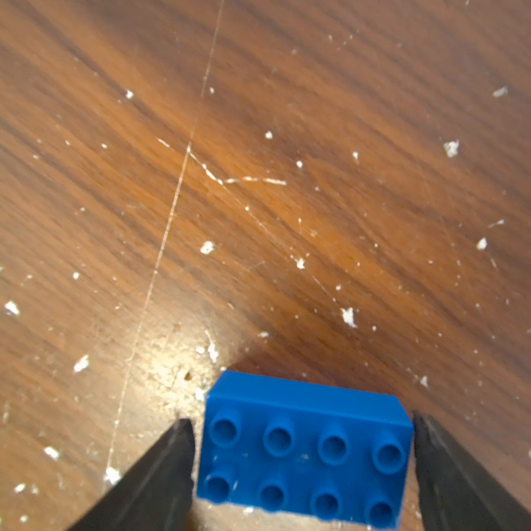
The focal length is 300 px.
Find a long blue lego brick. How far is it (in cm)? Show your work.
Pixel: (305, 448)
Endpoints: (203, 434), (407, 465)
Span in the image = sqrt((407 - 203)^2 + (465 - 434)^2) = 206 px
Real span: about 5.9 cm
Distance = focal length * real span / span in the image = 300 * 5.9 / 206 = 8.6 cm
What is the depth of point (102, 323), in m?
0.109
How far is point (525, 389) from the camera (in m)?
0.107
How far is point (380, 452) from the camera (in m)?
0.088
